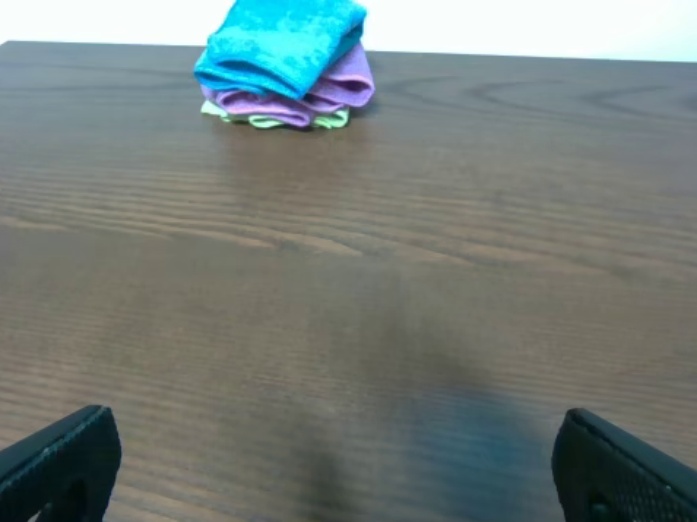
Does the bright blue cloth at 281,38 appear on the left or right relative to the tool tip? left
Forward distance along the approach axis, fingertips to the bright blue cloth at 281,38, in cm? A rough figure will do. around 36 centimeters
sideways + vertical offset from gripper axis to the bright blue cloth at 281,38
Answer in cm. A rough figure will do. left: 4 centimeters, up: 7 centimeters
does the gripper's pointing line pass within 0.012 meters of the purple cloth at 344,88 nope
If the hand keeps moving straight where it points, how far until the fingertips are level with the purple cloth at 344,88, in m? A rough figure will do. around 0.38 meters
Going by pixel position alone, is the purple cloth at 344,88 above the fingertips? yep
